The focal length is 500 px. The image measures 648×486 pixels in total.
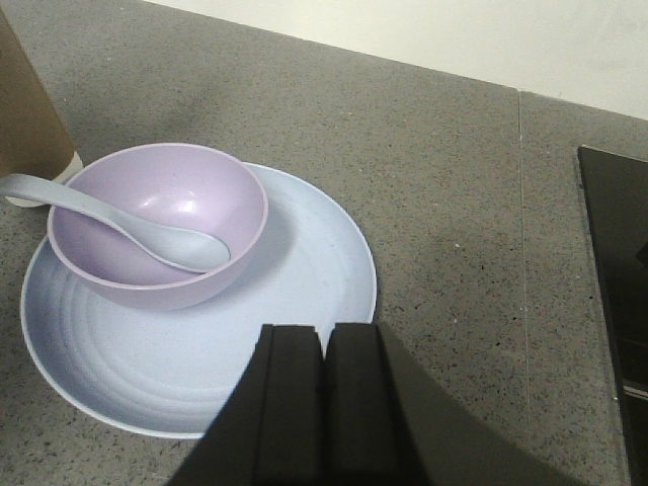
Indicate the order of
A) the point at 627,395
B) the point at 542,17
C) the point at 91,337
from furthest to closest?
the point at 542,17 → the point at 627,395 → the point at 91,337

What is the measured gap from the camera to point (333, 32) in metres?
0.62

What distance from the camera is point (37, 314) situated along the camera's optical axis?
0.30 meters

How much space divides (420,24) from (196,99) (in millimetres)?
275

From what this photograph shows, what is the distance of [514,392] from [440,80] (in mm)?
396

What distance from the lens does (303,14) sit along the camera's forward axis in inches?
24.35

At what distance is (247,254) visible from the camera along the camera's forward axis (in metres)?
0.30

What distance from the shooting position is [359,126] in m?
0.51

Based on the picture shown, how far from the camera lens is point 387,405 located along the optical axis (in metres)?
0.08

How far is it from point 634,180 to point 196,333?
1.434ft

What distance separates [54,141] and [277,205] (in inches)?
6.22

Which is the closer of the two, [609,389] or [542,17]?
[609,389]

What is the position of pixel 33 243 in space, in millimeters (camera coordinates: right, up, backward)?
(-207, -11, -361)

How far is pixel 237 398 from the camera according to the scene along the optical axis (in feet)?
0.27

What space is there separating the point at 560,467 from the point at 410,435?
0.28 meters

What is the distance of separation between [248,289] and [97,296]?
96 mm

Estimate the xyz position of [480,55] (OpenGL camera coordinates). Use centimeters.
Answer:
(18.3, 20.3, -59.3)

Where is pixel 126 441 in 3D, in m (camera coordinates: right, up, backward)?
(-0.107, -0.116, -0.273)

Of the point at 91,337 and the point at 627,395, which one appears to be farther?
the point at 627,395

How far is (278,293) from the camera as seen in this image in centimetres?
34.5

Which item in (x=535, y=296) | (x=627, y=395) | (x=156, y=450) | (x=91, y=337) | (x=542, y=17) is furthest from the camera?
(x=542, y=17)

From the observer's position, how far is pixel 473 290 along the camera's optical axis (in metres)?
0.38
